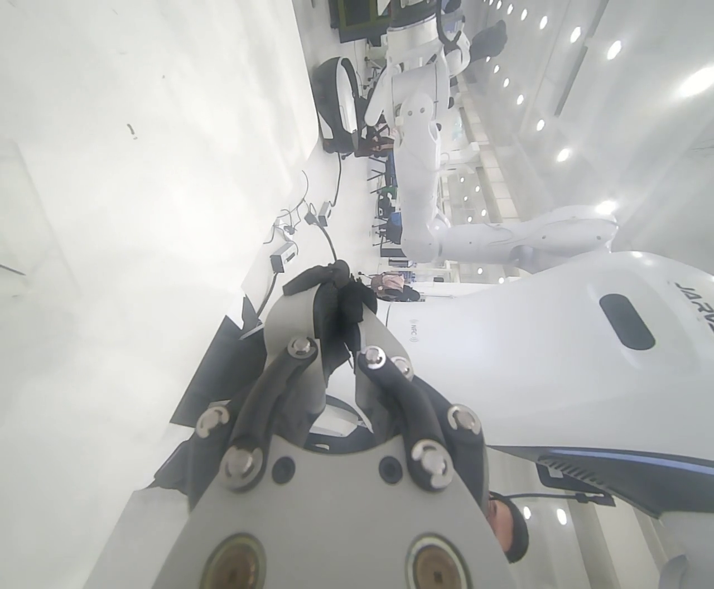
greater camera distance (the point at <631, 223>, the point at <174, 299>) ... the point at <631, 223>
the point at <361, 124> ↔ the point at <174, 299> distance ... 119.4 inches
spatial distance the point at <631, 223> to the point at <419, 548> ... 217.8 inches
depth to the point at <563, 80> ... 166.8 inches
